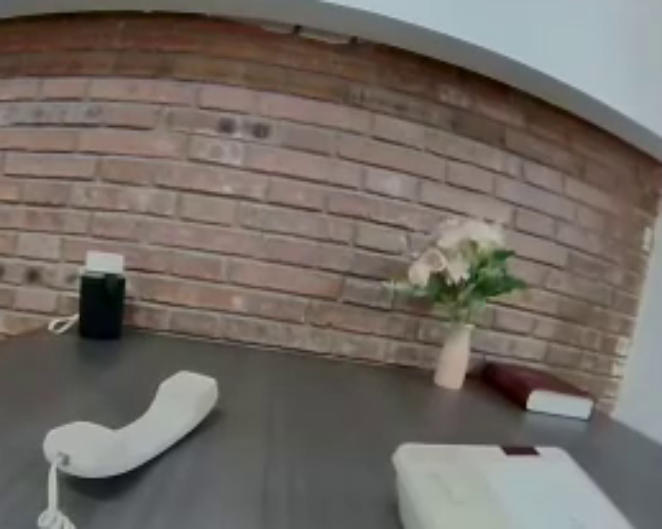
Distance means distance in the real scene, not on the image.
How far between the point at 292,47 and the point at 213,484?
2.751 ft

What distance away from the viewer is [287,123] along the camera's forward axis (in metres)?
0.800

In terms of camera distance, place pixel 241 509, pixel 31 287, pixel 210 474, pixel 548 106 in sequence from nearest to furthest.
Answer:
1. pixel 241 509
2. pixel 210 474
3. pixel 31 287
4. pixel 548 106

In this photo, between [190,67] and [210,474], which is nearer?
[210,474]

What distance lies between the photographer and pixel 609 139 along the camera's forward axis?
0.916 metres

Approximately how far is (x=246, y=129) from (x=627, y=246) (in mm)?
1000

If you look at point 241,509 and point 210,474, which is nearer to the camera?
point 241,509

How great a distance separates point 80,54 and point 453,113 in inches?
32.54

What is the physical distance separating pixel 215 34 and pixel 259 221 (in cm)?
42.1

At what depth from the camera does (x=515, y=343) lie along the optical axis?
34.30 inches

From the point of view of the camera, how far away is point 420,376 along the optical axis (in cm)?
76.8

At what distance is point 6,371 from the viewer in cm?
38.5

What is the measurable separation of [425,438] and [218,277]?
525 mm

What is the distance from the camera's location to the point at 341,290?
81.2cm

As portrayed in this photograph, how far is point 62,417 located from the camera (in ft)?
1.014

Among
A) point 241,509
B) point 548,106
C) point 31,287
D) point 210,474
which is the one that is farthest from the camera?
point 548,106

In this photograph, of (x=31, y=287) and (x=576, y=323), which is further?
(x=576, y=323)

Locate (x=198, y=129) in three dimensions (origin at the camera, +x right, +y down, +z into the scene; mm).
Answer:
(-268, -287, 774)

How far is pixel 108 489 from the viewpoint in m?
0.220

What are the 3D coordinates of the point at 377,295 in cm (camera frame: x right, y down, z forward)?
(9.9, 6.4, 82.3)

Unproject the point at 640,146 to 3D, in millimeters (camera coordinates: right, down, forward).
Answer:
(797, -342, 874)

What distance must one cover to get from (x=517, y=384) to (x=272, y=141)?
69.3cm

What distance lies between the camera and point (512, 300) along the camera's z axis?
87.0 cm
